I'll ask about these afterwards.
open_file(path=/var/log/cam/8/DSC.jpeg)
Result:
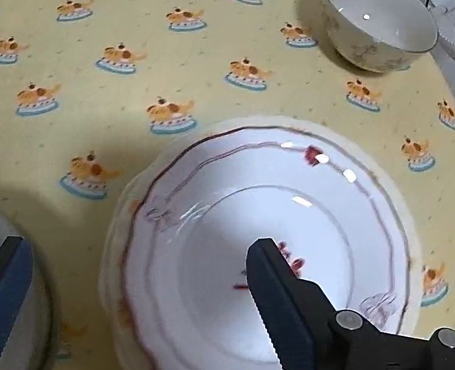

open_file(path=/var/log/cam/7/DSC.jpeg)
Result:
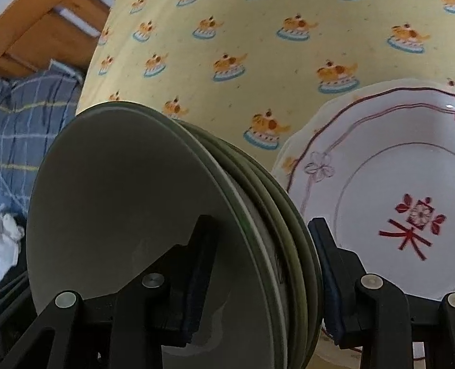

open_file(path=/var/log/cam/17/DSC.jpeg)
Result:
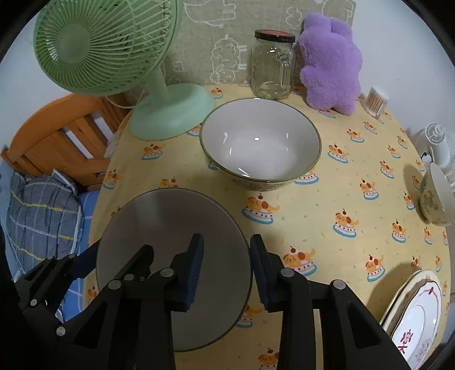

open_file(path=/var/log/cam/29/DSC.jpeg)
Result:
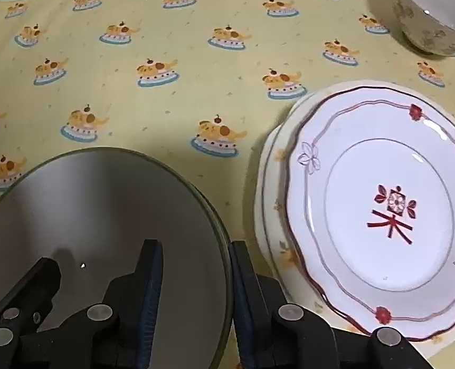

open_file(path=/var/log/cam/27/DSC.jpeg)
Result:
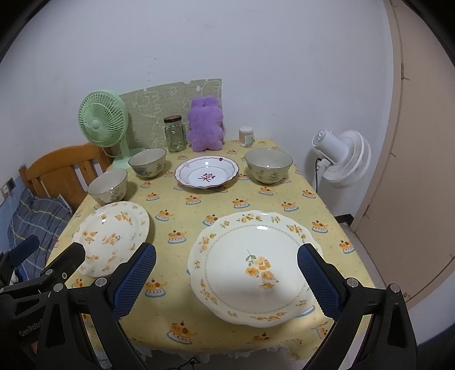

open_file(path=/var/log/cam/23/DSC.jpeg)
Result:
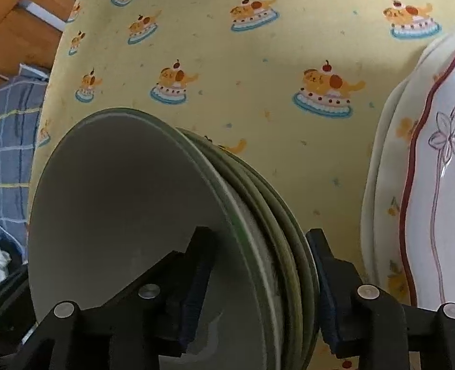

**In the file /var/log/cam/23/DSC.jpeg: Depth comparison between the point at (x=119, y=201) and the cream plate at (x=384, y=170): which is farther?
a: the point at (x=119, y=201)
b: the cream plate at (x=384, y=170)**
a

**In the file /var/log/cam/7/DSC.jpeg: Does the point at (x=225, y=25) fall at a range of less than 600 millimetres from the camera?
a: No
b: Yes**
b

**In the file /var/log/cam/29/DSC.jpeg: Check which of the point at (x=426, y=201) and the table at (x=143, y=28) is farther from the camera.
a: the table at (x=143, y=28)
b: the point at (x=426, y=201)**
a

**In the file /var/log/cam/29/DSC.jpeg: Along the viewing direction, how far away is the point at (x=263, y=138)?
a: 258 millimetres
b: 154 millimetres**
a

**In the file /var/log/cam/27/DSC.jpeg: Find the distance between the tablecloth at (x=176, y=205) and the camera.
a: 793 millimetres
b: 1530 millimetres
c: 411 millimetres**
c

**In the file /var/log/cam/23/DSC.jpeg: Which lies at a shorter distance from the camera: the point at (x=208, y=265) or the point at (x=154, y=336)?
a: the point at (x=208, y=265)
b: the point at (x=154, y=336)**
b

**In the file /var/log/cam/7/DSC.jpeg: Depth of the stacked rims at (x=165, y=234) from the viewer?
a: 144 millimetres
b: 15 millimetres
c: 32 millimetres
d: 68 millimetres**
a

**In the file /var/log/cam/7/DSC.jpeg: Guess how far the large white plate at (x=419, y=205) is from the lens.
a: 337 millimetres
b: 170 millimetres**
b

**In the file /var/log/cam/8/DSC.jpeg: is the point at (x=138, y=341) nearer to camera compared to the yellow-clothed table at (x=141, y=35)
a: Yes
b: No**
a

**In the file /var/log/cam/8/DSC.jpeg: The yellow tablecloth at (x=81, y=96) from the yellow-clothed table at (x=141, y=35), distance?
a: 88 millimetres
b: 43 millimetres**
a

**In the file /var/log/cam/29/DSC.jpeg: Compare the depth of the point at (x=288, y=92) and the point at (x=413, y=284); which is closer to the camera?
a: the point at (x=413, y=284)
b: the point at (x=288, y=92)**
a

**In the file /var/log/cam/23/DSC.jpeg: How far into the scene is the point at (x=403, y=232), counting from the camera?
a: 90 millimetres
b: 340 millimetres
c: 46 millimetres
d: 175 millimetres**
a

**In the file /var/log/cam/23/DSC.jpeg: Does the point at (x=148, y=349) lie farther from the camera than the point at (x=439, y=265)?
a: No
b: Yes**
a

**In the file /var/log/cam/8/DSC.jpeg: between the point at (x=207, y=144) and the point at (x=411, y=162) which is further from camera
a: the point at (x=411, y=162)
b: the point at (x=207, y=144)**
a

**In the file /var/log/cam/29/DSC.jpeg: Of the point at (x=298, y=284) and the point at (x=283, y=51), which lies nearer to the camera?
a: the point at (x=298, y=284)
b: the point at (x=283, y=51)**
a

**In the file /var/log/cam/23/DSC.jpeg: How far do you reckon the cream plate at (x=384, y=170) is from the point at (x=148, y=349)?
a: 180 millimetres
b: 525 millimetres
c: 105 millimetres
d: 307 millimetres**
c

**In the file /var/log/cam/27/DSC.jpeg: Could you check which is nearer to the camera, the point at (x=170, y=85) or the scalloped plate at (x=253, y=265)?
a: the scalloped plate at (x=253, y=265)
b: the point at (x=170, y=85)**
a

